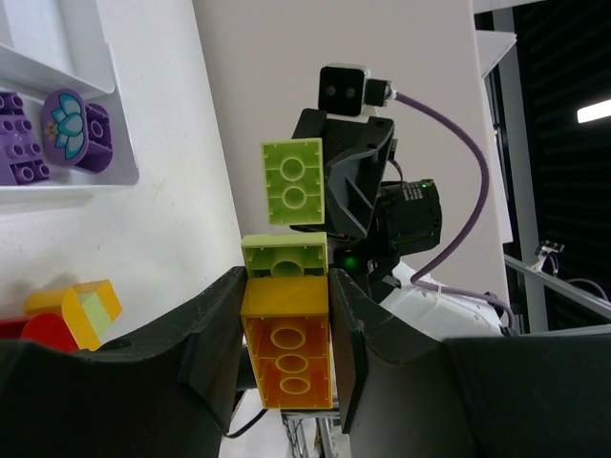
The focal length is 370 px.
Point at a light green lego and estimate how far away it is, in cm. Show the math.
Position in the image: (94, 309)
Edge pixels: (85, 293), (105, 330)
Size in the image = sqrt((105 - 85)^2 + (330 - 293)^2) = 42 px
True size ≈ 3.3 cm
Depth = focal length * true size / size in the image = 370 * 3.3 / 42 = 29.1 cm
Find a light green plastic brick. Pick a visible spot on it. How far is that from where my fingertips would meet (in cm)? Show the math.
Where the fingertips would meet: at (292, 275), depth ≈ 14.9 cm
Light green plastic brick: at (291, 161), depth ≈ 15.9 cm
Forward = object depth - fingertip depth = 15.9 - 14.9 = 1.0 cm
Right of the fingertips ≈ -0.1 cm
Down from the fingertips ≈ -4.7 cm
Total distance = sqrt(forward^2 + right^2 + down^2) = sqrt(1.0^2 + (-0.1)^2 + (-4.7)^2) = 4.8 cm
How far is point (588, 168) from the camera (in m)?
3.021
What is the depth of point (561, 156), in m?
3.284
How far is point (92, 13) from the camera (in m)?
0.338
